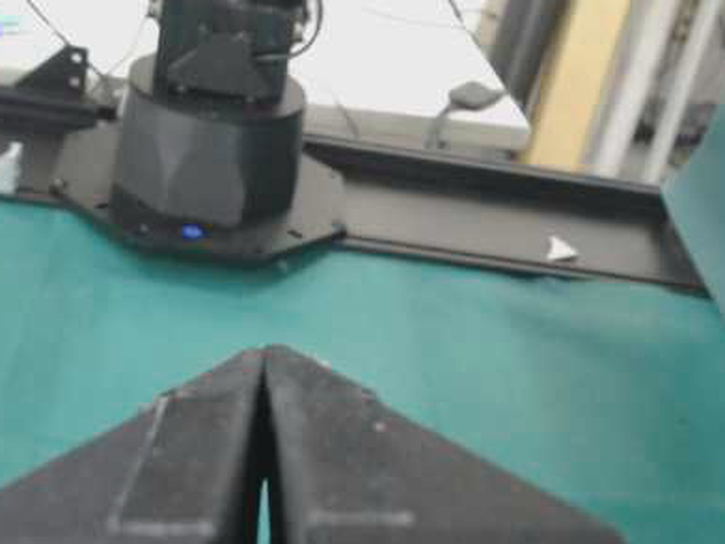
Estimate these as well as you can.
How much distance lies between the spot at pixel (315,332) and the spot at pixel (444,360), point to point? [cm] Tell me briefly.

Around 7.7 cm.

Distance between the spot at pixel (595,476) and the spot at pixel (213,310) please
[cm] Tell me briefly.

roughly 23.5 cm

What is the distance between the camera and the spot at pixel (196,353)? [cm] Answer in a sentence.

The depth is 66.3 cm.

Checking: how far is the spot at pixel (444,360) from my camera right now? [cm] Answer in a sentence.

I'd estimate 71.2 cm.

